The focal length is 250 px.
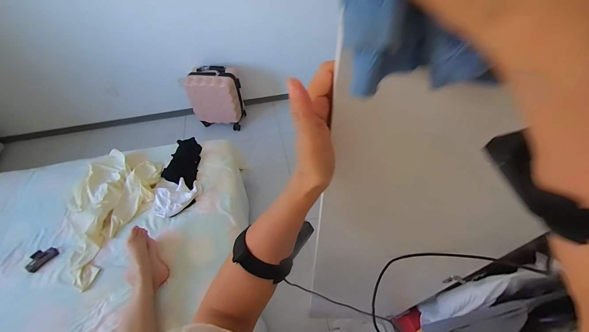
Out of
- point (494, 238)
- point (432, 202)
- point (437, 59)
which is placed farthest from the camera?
point (432, 202)

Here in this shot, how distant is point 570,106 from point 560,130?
0.014 m

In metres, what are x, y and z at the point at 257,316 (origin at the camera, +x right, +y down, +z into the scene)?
(-0.048, 0.193, 0.325)

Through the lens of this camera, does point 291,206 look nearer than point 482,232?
Yes

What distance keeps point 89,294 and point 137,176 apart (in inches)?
18.83

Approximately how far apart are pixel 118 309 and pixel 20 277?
0.433 m

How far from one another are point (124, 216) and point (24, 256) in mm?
369

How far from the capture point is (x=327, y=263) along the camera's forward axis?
2.080 feet

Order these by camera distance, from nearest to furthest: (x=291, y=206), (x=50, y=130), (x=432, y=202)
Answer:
1. (x=291, y=206)
2. (x=432, y=202)
3. (x=50, y=130)

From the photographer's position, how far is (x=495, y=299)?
26.19 inches

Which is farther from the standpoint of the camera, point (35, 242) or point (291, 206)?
point (35, 242)

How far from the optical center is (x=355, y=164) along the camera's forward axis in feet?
1.996

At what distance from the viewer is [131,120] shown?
2.017 metres

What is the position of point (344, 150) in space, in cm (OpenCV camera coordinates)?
(11.8, -3.6, 60.0)

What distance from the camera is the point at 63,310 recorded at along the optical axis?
890 millimetres

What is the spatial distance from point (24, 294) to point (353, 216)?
1.212 metres

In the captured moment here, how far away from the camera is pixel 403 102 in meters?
0.557

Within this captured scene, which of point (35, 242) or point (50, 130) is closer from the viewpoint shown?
point (35, 242)

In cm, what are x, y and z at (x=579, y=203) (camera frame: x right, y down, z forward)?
(15.8, 2.1, 14.1)

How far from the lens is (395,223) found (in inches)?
23.33

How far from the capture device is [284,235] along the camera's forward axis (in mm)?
280

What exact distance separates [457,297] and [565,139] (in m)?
0.862

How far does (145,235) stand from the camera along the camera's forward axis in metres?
0.962
